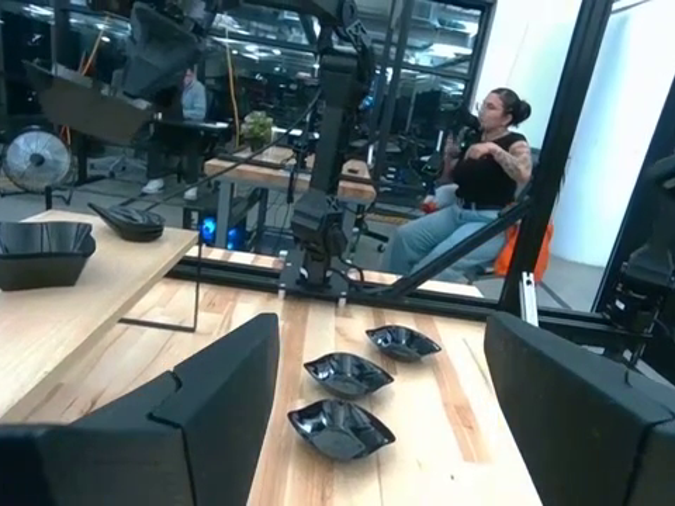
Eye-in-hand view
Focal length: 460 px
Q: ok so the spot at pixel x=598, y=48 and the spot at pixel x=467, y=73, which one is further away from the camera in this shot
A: the spot at pixel x=467, y=73
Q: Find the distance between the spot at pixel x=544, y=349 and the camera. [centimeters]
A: 8.3 cm
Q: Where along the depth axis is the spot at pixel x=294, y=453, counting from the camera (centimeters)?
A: 45.6 cm
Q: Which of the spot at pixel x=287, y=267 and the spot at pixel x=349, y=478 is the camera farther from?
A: the spot at pixel x=287, y=267
